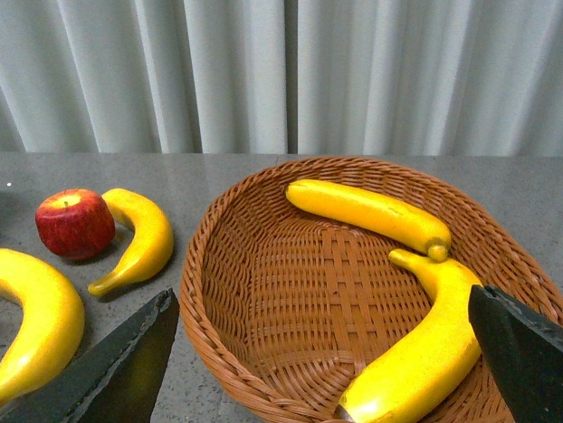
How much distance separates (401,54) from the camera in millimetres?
580

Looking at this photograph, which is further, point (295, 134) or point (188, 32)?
point (295, 134)

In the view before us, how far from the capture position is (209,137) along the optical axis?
0.650m

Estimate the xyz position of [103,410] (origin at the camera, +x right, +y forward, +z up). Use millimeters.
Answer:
(-36, 71, -40)

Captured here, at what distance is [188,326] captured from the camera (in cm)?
22.0

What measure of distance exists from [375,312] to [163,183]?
37.7cm

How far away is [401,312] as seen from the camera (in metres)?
0.296

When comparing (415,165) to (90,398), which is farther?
(415,165)

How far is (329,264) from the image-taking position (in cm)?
35.0

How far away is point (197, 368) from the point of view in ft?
0.862

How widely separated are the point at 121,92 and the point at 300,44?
31.9 centimetres

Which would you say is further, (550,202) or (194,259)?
(550,202)

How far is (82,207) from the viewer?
35.5 cm

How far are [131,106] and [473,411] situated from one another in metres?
0.658

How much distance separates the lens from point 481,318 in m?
0.095

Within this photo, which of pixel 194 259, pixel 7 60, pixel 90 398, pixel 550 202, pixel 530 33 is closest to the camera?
pixel 90 398

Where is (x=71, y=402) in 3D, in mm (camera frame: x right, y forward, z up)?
(-37, 64, -34)

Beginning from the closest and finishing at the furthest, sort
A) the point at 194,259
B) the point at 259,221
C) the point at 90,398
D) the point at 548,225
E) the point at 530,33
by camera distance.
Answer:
the point at 90,398 < the point at 194,259 < the point at 259,221 < the point at 548,225 < the point at 530,33

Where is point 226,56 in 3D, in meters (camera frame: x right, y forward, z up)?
(-0.091, 0.599, 0.257)

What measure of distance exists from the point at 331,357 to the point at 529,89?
1.844 ft

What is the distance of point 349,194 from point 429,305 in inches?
5.55

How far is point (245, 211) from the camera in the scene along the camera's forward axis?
0.378 meters

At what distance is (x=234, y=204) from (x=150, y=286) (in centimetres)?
11.2
